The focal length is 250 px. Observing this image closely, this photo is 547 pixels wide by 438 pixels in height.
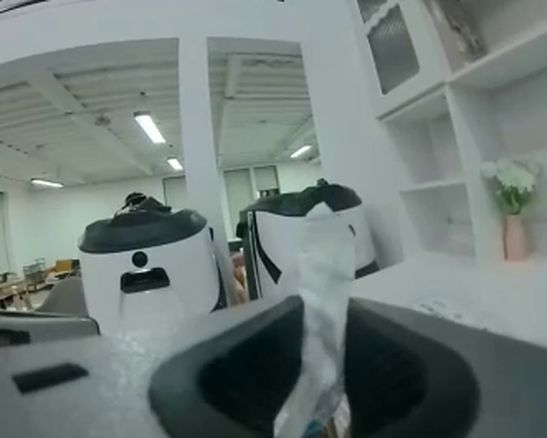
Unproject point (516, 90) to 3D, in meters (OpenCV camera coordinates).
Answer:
(0.672, -0.346, 0.430)

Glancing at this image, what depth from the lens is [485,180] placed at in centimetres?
48.0

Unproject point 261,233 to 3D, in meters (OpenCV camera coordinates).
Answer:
(-0.054, 0.069, 1.175)

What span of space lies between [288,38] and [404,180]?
166.0 centimetres

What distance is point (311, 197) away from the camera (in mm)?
1067

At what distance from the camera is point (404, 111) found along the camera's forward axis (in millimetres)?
633

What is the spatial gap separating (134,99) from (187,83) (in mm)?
1591

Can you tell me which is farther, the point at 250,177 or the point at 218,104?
the point at 250,177

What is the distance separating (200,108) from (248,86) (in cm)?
147.3

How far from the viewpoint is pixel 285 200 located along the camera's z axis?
1.105 m

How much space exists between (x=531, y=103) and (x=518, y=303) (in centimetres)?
54.2

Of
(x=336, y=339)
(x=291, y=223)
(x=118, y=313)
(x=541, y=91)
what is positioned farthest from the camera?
(x=291, y=223)

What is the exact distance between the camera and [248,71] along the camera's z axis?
2434 millimetres

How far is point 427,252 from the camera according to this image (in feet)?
2.496

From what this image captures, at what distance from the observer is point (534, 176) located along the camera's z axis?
1.215 ft

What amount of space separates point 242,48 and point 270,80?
0.982 meters

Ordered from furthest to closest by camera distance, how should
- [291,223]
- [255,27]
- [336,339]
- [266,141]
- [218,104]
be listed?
[266,141] > [218,104] > [255,27] > [291,223] > [336,339]

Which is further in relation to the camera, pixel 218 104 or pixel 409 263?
pixel 218 104

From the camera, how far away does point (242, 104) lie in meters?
3.260

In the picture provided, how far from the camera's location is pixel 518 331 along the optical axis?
0.264 meters

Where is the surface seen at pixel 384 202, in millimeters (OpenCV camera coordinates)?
(535, -71, 1129)

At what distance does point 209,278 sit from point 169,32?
1687 mm
